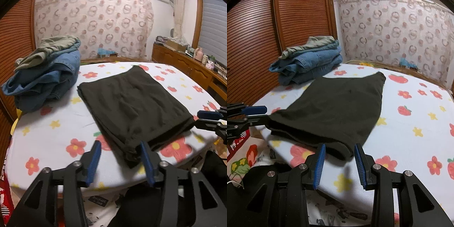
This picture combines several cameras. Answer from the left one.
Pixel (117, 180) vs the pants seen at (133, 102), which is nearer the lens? That's pixel (117, 180).
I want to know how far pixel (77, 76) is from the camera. That's 34.4 cm.
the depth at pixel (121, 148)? Maybe 16.0 cm.
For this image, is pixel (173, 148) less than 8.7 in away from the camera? Yes
